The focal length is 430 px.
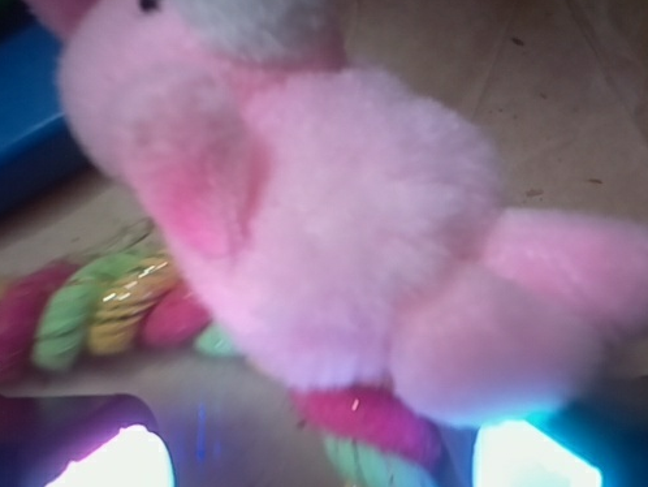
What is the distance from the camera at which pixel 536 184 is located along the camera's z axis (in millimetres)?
82

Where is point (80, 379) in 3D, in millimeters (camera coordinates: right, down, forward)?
(-48, 27, 79)

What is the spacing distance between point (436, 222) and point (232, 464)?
6.2 cm

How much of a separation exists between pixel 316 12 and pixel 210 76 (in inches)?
0.54

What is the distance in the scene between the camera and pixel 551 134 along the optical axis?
3.25 inches

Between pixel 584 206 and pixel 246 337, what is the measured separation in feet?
0.227

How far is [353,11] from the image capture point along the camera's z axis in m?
0.084

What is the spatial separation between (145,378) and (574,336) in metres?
0.072

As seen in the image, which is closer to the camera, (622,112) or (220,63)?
(220,63)

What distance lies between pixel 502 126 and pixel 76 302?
8.3 cm

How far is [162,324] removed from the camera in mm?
68

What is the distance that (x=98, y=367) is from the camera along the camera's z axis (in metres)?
0.080

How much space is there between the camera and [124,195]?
85 mm

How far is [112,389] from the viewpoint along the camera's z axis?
80 millimetres

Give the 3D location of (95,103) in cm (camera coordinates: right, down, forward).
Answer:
(-2.7, -1.7, 4.9)

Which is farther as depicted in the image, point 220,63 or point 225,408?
point 225,408

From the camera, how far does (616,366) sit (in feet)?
0.244

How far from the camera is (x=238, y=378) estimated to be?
3.13 inches

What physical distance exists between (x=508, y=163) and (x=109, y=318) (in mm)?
76

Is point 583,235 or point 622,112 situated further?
point 622,112

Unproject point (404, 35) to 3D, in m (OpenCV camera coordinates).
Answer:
(0.016, -0.040, 0.085)
